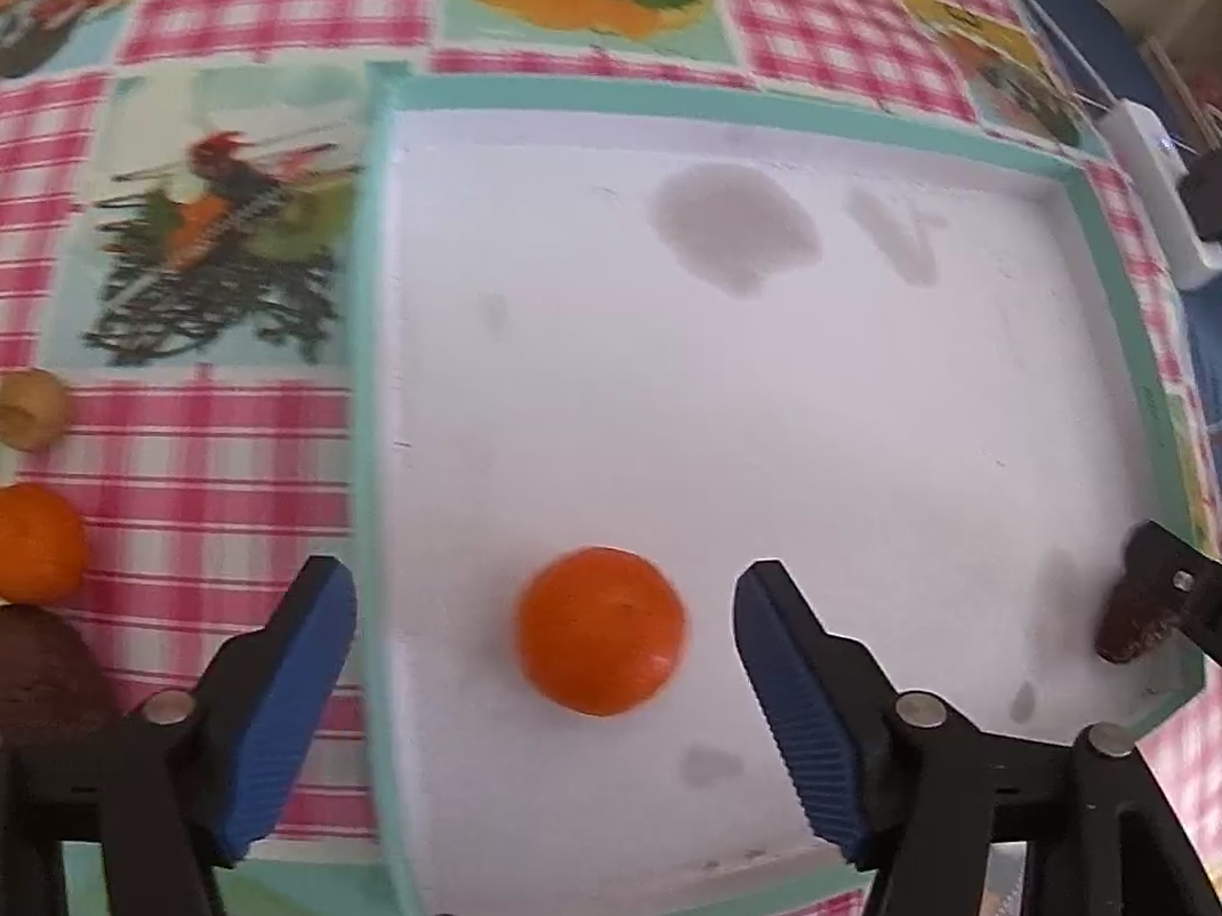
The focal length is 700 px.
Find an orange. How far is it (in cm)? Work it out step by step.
Pixel: (602, 631)
Edge pixels: (514, 632), (688, 632)
Size in the image = 688 - 514 = 174 px
Real size: about 3.8 cm
Depth = focal length * real size / size in the image = 700 * 3.8 / 174 = 15.3 cm
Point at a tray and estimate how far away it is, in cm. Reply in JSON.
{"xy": [1109, 252], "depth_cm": 22.0}
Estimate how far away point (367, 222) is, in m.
0.17
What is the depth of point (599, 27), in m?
0.24
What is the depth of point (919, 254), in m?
0.23
